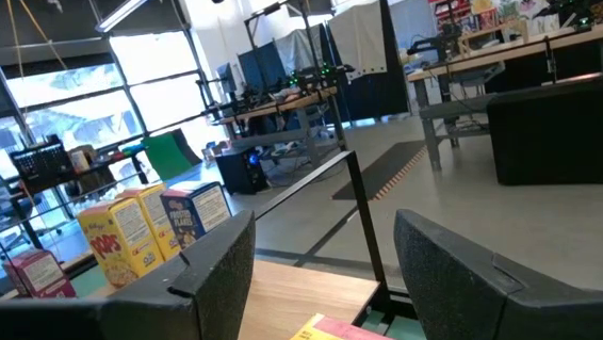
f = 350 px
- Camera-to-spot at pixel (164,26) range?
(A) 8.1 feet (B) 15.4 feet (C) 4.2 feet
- (B) 15.4 feet
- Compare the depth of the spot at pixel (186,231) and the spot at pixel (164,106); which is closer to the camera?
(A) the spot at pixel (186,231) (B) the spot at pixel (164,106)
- (A) the spot at pixel (186,231)
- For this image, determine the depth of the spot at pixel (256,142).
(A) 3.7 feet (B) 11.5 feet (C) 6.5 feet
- (B) 11.5 feet
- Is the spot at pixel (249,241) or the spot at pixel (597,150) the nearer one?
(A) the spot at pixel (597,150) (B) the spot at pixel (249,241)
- (B) the spot at pixel (249,241)
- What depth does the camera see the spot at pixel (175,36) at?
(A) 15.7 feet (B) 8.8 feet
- (A) 15.7 feet
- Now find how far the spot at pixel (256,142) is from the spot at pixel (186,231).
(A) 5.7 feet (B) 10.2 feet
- (B) 10.2 feet
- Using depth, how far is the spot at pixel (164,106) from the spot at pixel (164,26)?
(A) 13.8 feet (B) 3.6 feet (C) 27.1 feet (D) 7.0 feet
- (B) 3.6 feet
